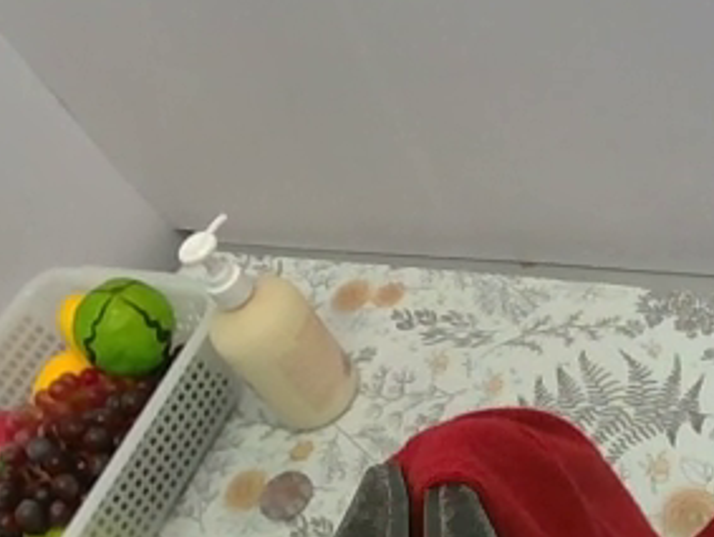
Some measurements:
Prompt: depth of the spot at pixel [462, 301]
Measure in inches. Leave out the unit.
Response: 32.7

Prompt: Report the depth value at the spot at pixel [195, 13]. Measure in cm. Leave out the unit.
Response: 81.2

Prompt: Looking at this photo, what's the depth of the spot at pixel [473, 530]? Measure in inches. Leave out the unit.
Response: 4.3

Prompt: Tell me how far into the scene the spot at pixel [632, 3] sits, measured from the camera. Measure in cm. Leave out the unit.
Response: 60.5

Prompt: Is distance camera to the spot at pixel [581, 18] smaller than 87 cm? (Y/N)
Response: Y

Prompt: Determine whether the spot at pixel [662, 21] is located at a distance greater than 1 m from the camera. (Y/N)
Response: N

